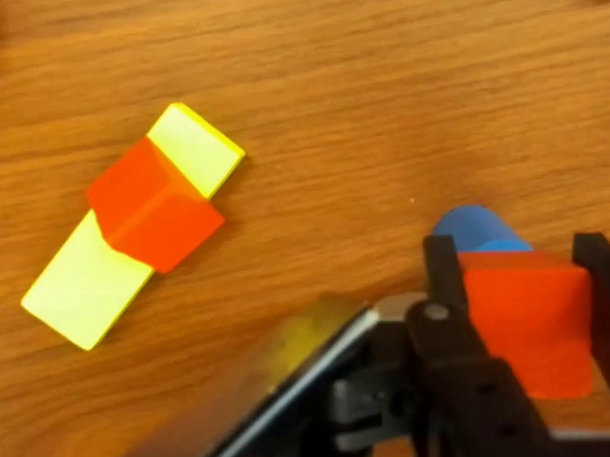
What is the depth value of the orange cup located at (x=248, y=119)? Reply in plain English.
The camera can't see the orange cup from here.

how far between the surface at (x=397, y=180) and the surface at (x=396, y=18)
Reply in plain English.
The surface at (x=397, y=180) and the surface at (x=396, y=18) sit about 57 mm from each other.

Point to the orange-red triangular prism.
(x=152, y=206)

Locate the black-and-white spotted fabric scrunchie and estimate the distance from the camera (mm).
I don't see the black-and-white spotted fabric scrunchie anywhere in the frame.

